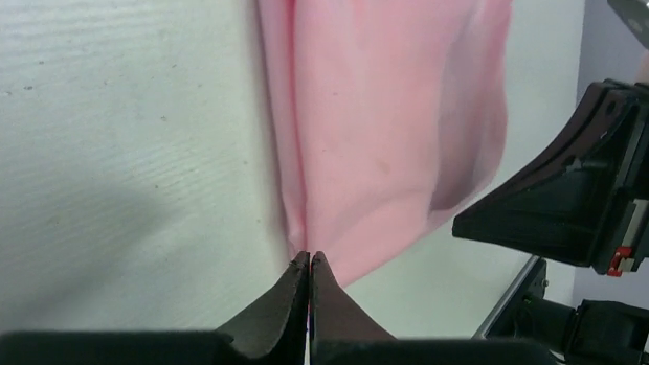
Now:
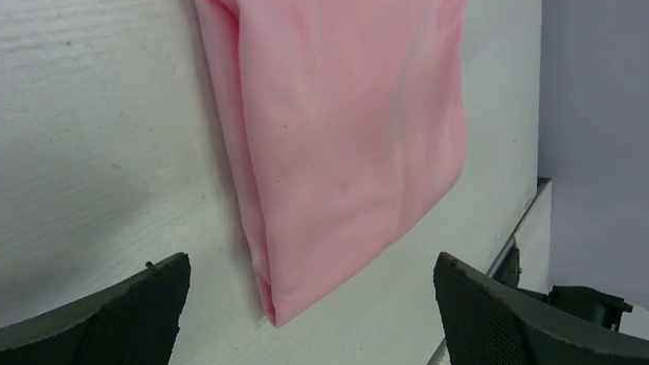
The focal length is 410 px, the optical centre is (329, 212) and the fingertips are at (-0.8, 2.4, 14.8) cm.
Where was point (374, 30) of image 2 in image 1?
[426, 10]
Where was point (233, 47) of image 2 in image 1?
[289, 9]
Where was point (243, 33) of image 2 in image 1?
out of view
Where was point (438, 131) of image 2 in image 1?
[477, 126]
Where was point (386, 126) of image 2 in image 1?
[429, 111]
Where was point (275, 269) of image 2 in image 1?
[312, 243]
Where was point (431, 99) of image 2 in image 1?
[474, 92]
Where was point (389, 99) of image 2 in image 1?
[435, 85]
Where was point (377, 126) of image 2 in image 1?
[421, 110]
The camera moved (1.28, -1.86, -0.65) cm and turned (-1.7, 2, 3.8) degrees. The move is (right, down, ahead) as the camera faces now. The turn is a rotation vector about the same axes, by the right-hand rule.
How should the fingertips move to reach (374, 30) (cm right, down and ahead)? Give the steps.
Match in image 1: (426, 10)
Lens distortion: small
With the camera's turn undone = (426, 10) rotated by (1.7, -2, -3.8) degrees = (398, -9)
Shift in y = -9 - 30 = -39 px
Pixels from centre = -9 - 212 = -221 px
Depth = (focal length × move down - pixels from centre × move ahead) / shift = (410 × (-1.86) - (-221) × (-0.65)) / (-39) = (-762.6 - 143.65) / (-39) = -906.25 / (-39) = 23.2 cm
Right of the camera = (x - centre x) × depth / focal length = (374 - 329) × 23.2 / 410 = 2.5 cm
Down from the camera = (y - centre y) × depth / focal length = (30 - 212) × 23.2 / 410 = -10.3 cm
From the fingertips = (right, down, depth) - fingertips = (2.5, -10.3, 23.2) - (-0.8, 2.4, 14.8) = (3.3, -12.7, 8.4) cm
Would closing now pinch that exact spot? no
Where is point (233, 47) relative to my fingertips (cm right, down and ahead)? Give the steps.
Match in image 1: (289, 9)
Lens distortion: small
With the camera's turn undone = (289, 9) rotated by (1.7, -2, -3.8) degrees = (260, -4)
Shift in y = -4 - 47 = -51 px
Pixels from centre = -4 - 212 = -216 px
Depth = (focal length × move down - pixels from centre × move ahead) / shift = (410 × (-1.86) - (-216) × (-0.65)) / (-51) = (-762.6 - 140.4) / (-51) = -903 / (-51) = 17.7 cm
Right of the camera = (x - centre x) × depth / focal length = (233 - 329) × 17.7 / 410 = -4.1 cm
Down from the camera = (y - centre y) × depth / focal length = (47 - 212) × 17.7 / 410 = -7.1 cm
From the fingertips = (right, down, depth) - fingertips = (-4.1, -7.1, 17.7) - (-0.8, 2.4, 14.8) = (-3.3, -9.5, 2.9) cm
Would closing now pinch that exact spot? no
